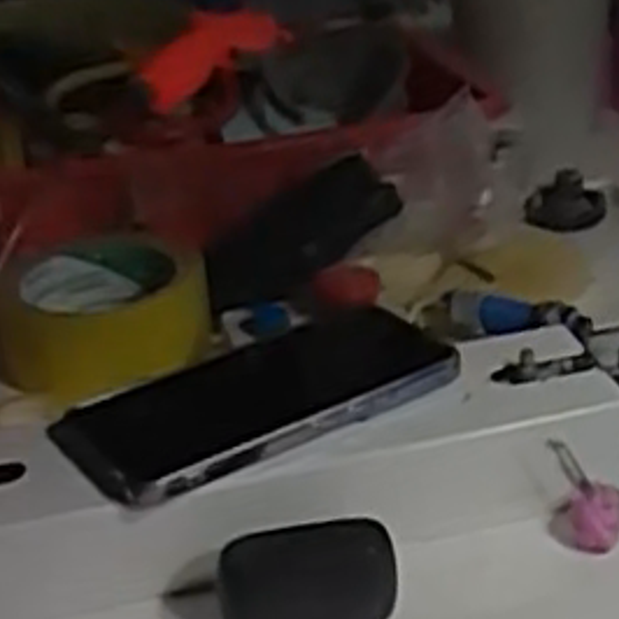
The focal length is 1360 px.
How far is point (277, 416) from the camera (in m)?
0.536
